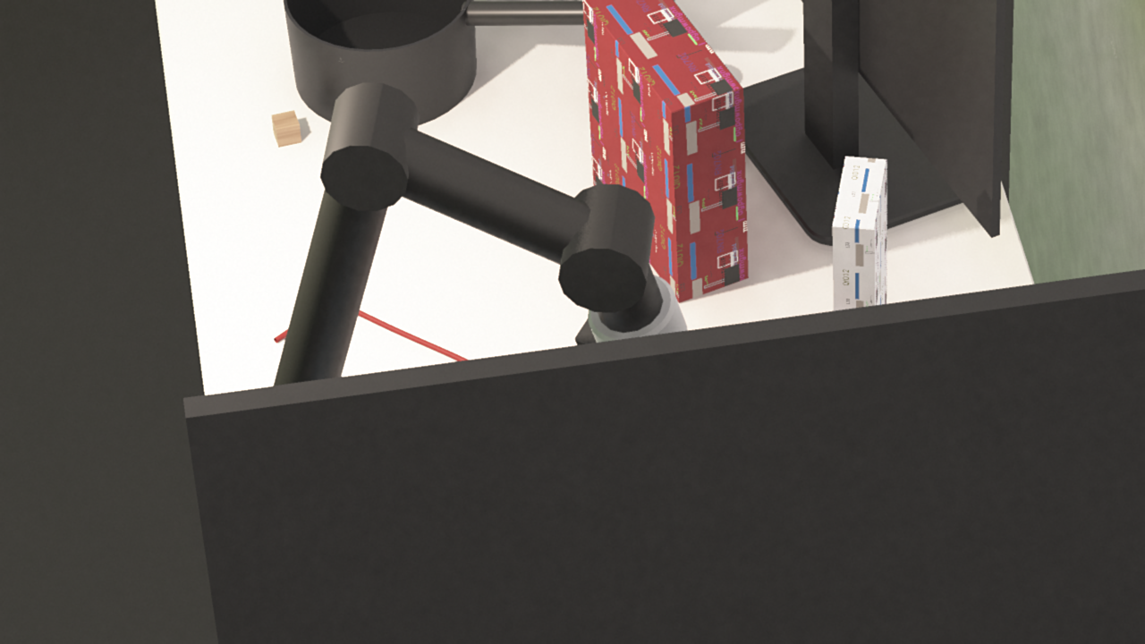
Give me the range from the camera to the cube at (286, 129). Use meters. Round it. Leave out the unit. 4.1
Range to the pot at (402, 46), in meters? Round it. Leave out the unit. 4.1
Need depth of the monitor at (888, 107) from the camera. Use meters. Round it. Leave out the unit. 3.9
Need the camera-distance difference: the spot at (537, 56) minus the spot at (271, 587). Use meters. Round it. Leave out the unit. 0.9
